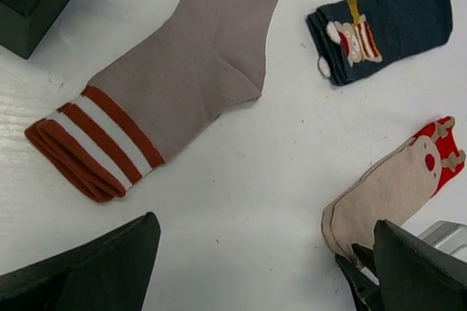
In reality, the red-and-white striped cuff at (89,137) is 7.0 centimeters wide.
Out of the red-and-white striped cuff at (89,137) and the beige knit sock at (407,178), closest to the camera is the red-and-white striped cuff.
